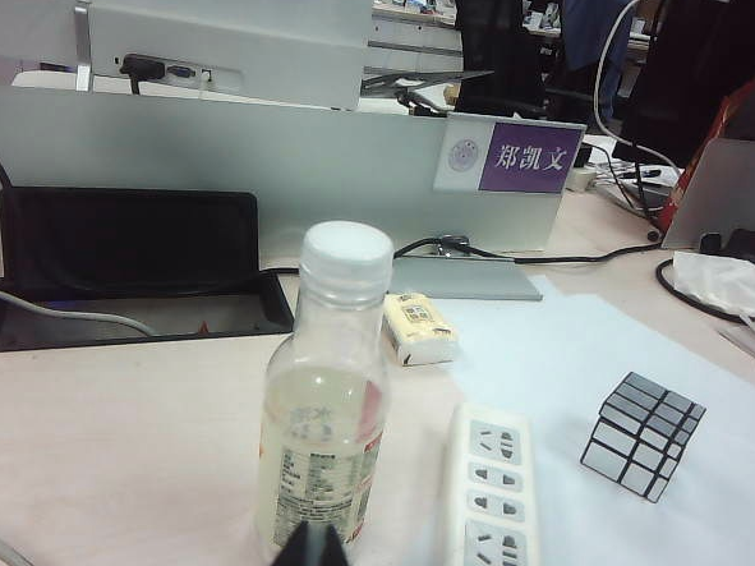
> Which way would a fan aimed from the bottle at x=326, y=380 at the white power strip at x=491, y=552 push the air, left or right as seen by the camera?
right
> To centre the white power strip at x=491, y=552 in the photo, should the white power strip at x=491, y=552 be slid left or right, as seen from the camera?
left
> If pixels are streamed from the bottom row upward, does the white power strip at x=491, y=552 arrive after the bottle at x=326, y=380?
no
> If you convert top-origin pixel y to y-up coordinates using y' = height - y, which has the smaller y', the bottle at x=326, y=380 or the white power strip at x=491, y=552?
the white power strip
